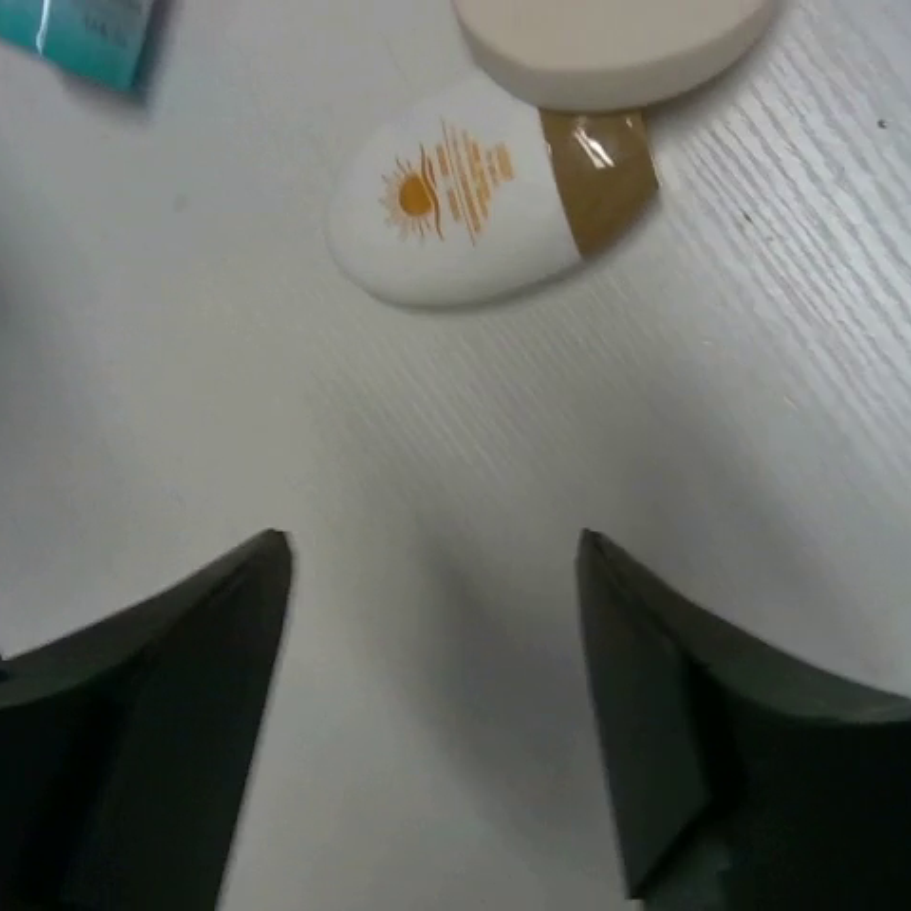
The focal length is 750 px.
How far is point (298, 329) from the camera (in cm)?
25.0
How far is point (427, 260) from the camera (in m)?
0.210
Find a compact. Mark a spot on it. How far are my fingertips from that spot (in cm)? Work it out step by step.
Where the fingertips would meet: pixel (434, 549), depth ≈ 14.9 cm
Compact: pixel (617, 38), depth ≈ 17.3 cm
Ahead = object depth - fingertip depth = 17.3 - 14.9 = 2.4 cm
Right of the fingertips ≈ 4.2 cm
Down from the fingertips ≈ -11.7 cm
Straight-line distance = sqrt(ahead^2 + right^2 + down^2) = sqrt(2.4^2 + 4.2^2 + (-11.7)^2) = 12.7 cm
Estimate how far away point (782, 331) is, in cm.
19.9
